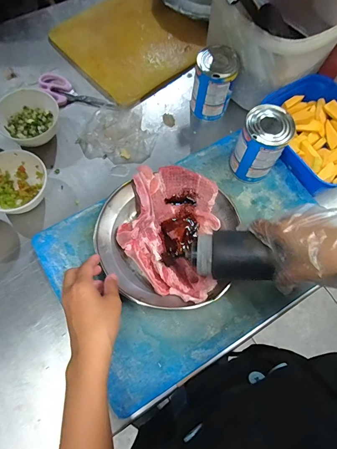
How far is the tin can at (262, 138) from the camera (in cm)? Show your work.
Edges: (283, 109), (236, 177)
Real span ≈ 13.4 cm
Span in pixels = √((283 − 236)² + (177 − 109)²) = 83 px
Focal length ≈ 320 px
Distance from the camera = focal length × real span ÷ span in pixels = 320 × 13.4 ÷ 83 = 51.7 cm
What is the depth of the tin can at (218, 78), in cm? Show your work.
Edges: (220, 45), (209, 120)
Real span ≈ 14.0 cm
Span in pixels = √((220 − 209)² + (120 − 45)²) = 76 px
Distance from the camera = focal length × real span ÷ span in pixels = 320 × 14.0 ÷ 76 = 58.9 cm
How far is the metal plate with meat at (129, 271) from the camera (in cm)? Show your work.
Edges: (95, 225), (238, 224)
Real span ≈ 22.2 cm
Span in pixels = √((238 − 95)² + (225 − 224)²) = 143 px
Distance from the camera = focal length × real span ÷ span in pixels = 320 × 22.2 ÷ 143 = 49.7 cm
